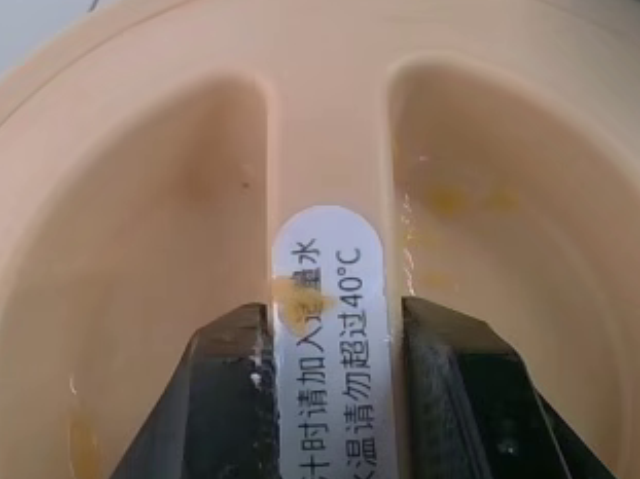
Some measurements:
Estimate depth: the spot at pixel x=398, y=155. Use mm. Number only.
121
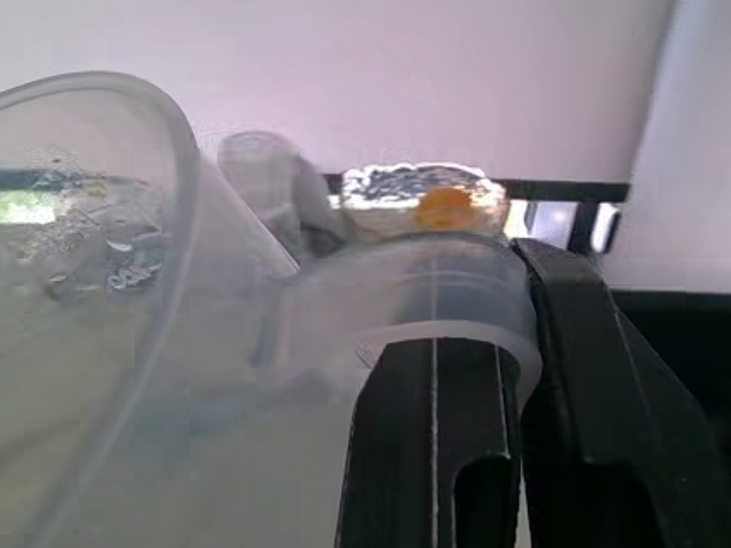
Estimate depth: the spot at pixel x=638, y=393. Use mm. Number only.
65
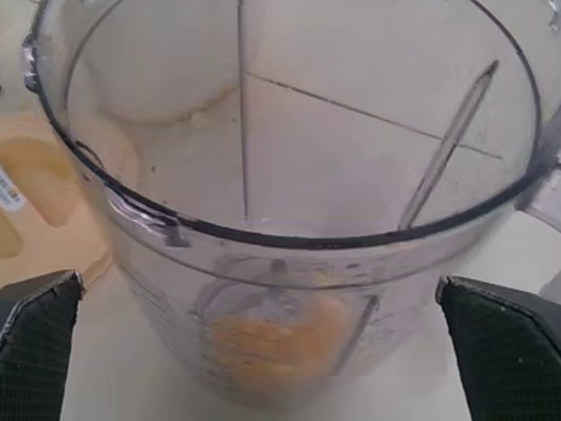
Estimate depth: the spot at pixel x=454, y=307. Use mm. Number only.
102
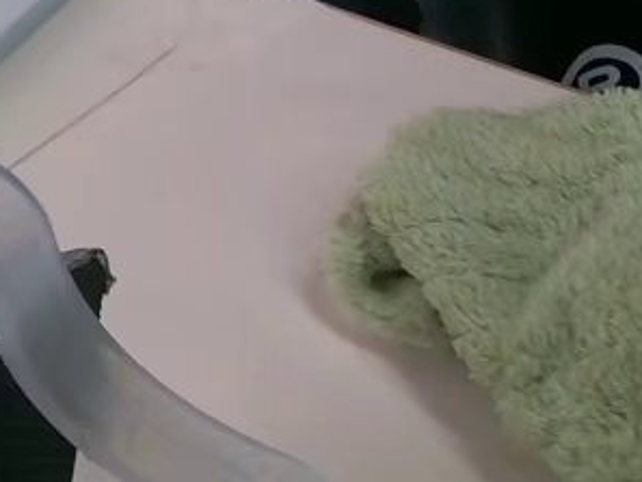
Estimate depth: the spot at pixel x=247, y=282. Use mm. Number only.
221
